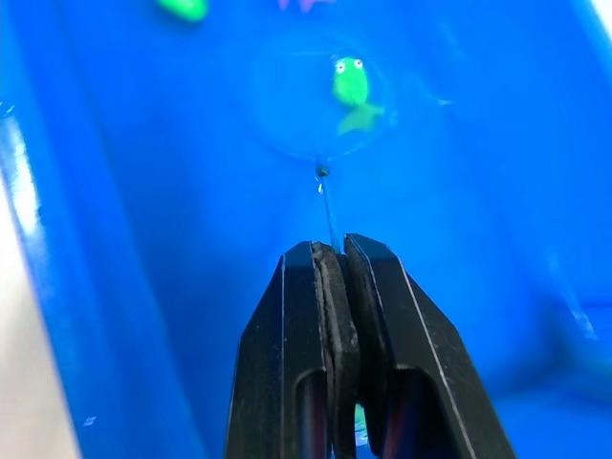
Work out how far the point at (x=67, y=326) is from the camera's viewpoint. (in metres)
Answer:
0.080 m
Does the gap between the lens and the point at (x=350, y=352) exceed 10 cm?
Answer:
nope
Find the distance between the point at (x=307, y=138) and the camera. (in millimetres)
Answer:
168 mm
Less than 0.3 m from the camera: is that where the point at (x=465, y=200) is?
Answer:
yep
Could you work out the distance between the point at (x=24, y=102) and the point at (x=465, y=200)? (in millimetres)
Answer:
169 mm
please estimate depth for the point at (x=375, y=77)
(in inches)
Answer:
7.2 in
